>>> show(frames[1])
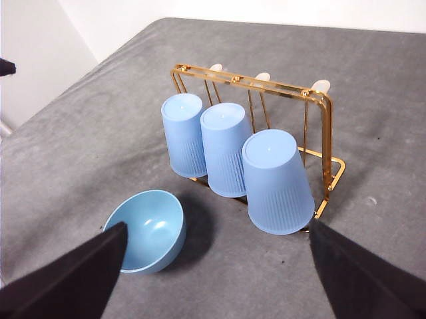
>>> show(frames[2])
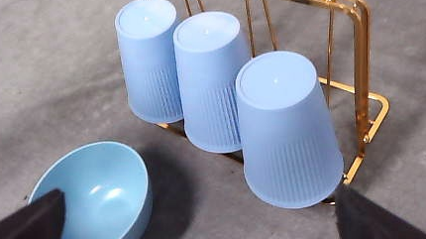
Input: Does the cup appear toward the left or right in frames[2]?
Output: right
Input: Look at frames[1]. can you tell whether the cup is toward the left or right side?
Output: right
